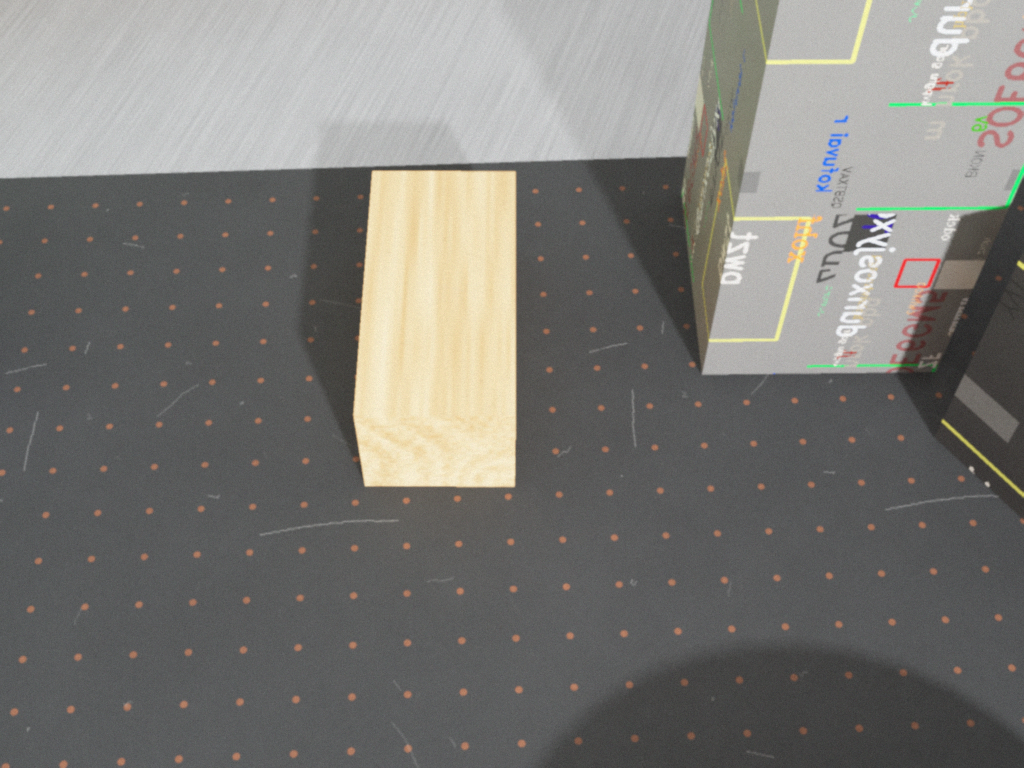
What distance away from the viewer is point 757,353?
40.9cm

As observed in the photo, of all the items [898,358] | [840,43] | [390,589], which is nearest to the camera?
[840,43]

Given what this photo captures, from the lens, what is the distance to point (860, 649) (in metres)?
0.369

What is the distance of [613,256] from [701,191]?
4.2cm

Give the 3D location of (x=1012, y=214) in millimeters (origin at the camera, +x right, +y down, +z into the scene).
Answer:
(164, -56, 455)

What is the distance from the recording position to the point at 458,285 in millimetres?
390

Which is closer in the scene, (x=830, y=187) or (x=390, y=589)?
(x=830, y=187)

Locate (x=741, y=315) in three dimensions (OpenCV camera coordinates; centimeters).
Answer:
(6.5, -1.9, 39.4)

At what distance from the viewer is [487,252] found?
1.303 feet

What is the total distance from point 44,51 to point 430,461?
0.230 metres

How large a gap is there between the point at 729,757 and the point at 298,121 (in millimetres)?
258

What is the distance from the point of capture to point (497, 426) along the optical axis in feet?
1.215

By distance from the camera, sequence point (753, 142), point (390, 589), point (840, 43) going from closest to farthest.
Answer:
point (840, 43) → point (753, 142) → point (390, 589)

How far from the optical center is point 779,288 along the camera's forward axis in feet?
1.259

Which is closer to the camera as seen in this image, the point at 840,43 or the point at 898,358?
the point at 840,43

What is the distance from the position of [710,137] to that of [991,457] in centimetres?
12.0

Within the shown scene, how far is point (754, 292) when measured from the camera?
38.5cm

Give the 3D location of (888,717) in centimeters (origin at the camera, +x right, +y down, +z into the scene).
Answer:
(9.7, 8.6, 35.8)

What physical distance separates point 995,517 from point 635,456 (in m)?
0.102

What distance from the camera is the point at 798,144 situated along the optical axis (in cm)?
33.7

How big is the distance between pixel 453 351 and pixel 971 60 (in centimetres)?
15.0

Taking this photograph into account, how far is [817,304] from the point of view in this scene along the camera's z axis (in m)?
0.390
